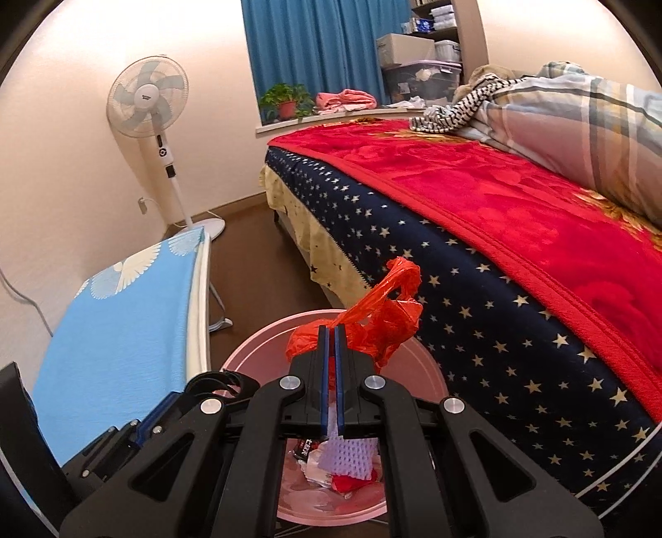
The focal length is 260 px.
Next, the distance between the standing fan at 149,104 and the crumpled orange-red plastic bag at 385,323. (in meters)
1.345 meters
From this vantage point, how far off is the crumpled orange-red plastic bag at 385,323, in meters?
0.136 meters
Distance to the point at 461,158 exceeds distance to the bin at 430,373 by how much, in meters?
0.095 meters
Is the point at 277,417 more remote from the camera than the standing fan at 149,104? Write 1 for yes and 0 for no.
0
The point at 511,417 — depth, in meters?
0.134 meters
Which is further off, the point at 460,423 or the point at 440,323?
the point at 440,323
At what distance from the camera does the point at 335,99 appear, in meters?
1.483 meters
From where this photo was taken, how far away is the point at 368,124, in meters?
0.884 meters
